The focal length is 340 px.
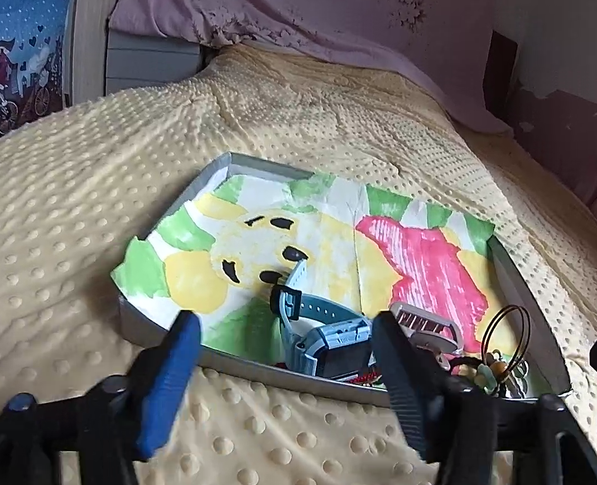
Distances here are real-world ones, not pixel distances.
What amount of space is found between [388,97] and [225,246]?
0.885 m

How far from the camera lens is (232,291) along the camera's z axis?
9.77 inches

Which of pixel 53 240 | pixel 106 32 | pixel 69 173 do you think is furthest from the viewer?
pixel 106 32

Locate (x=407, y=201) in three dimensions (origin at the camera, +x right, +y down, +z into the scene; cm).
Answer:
(12.6, -4.7, 38.3)

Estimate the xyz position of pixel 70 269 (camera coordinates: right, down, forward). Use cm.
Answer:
(-16.7, 2.1, 21.2)

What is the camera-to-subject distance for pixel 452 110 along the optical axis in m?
1.231

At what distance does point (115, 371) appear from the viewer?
0.557 feet

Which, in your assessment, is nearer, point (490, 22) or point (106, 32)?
point (106, 32)

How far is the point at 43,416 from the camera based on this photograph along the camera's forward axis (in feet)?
0.182

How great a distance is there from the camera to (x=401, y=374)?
84 mm

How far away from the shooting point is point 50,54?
0.709 metres

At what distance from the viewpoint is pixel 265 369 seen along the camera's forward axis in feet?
0.579

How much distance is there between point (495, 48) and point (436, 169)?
1330 mm

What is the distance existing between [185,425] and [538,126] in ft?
5.687

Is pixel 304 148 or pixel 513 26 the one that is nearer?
pixel 304 148

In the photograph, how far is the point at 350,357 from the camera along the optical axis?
0.185 meters

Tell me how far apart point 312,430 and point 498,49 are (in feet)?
6.169

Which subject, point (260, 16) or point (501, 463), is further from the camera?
point (260, 16)

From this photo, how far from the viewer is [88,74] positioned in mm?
1044

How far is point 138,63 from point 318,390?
54.30 inches

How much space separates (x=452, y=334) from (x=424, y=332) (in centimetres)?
4.3

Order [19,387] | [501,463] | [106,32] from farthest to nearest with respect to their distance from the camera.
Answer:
[106,32]
[501,463]
[19,387]

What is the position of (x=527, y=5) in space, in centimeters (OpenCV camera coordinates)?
(123.1, -122.7, 117.9)
